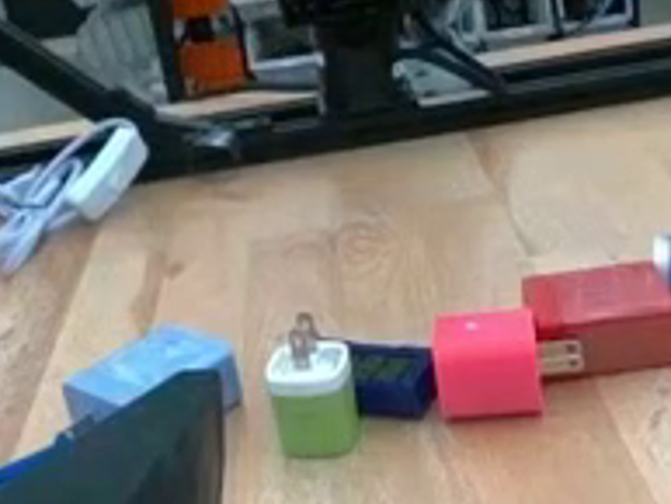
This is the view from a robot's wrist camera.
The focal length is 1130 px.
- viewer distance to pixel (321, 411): 42 centimetres
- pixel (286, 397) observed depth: 42 centimetres
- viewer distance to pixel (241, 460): 43 centimetres
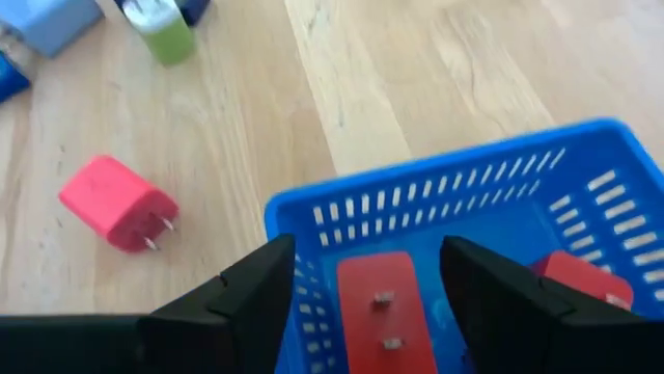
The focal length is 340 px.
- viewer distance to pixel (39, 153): 21 centimetres
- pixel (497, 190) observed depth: 16 centimetres
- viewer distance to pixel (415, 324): 11 centimetres
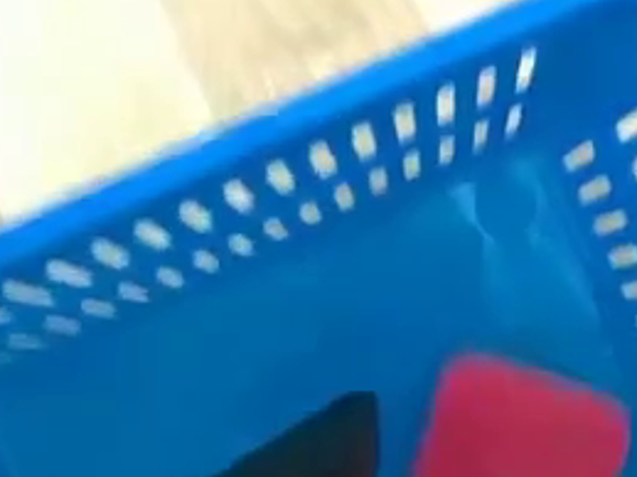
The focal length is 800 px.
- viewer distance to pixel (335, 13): 17 centimetres
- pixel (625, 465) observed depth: 15 centimetres
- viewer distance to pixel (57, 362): 17 centimetres
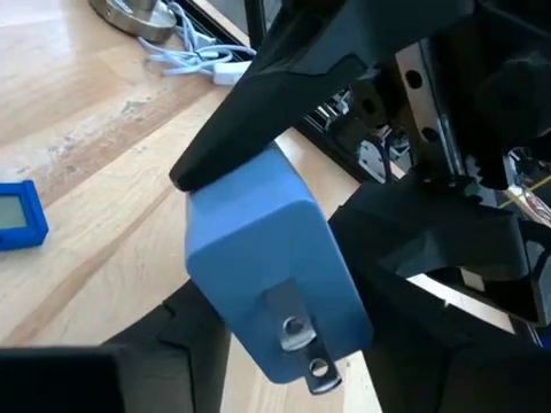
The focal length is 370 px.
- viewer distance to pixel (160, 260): 24 centimetres
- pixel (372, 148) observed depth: 56 centimetres
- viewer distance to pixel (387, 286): 8 centimetres
